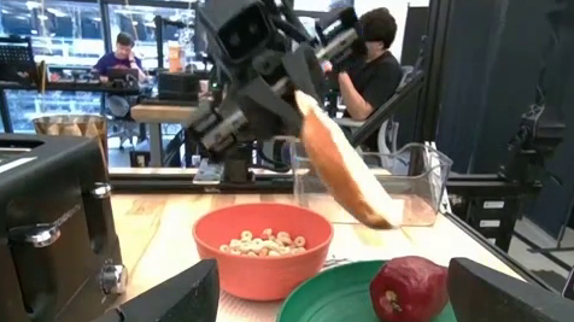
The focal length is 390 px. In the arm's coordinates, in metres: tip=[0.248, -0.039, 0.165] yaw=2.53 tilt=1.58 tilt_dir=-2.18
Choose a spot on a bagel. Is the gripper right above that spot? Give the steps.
Bagel: pixel (358, 192)
Going straight down, the gripper lands: below the image
Offset right in the image: about 0.027 m
Offset up in the image: about 0.139 m
Image right, in the arm's axes = (cos(yaw), sin(yaw)) = (cos(2.53), sin(2.53)) = (-0.819, 0.574)
Image up, in the arm's axes = (-sin(yaw), cos(yaw)) = (-0.574, -0.819)
Move = offset right * image right + offset up * image up = 0.027 * (-0.819, 0.574) + 0.139 * (-0.574, -0.819) = (-0.102, -0.098) m
Goal = tip + move = (0.248, -0.039) + (-0.102, -0.098) = (0.146, -0.137) m
Length of the move = sqrt((-0.102)^2 + (-0.098)^2) = 0.141 m
Lined up (within 0.02 m)? 0.141 >= 0.02, so no
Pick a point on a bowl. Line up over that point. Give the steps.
Bowl: pixel (262, 279)
Going straight down, the gripper lands: below the image
Offset right in the image: about -0.040 m
Offset up in the image: about 0.228 m
Image right, in the arm's axes = (cos(yaw), sin(yaw)) = (cos(2.53), sin(2.53)) = (-0.819, 0.574)
Image up, in the arm's axes = (-sin(yaw), cos(yaw)) = (-0.574, -0.819)
Move = offset right * image right + offset up * image up = -0.040 * (-0.819, 0.574) + 0.228 * (-0.574, -0.819) = (-0.098, -0.210) m
Goal = tip + move = (0.248, -0.039) + (-0.098, -0.210) = (0.150, -0.249) m
Length of the move = sqrt((-0.098)^2 + (-0.210)^2) = 0.232 m
Lined up before the move (within 0.02 m)? 0.232 >= 0.02, so no
